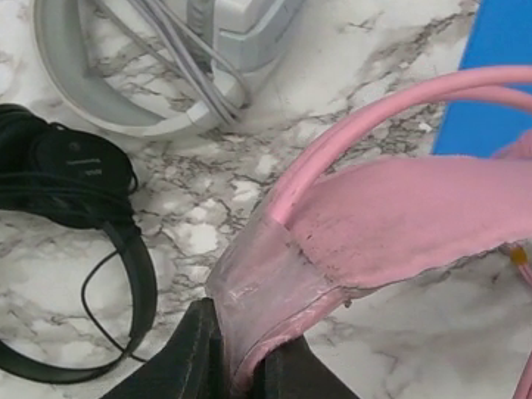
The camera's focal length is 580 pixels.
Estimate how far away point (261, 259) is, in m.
0.126
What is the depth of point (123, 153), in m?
0.398
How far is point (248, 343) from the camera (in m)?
0.113
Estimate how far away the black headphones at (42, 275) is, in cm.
38.9
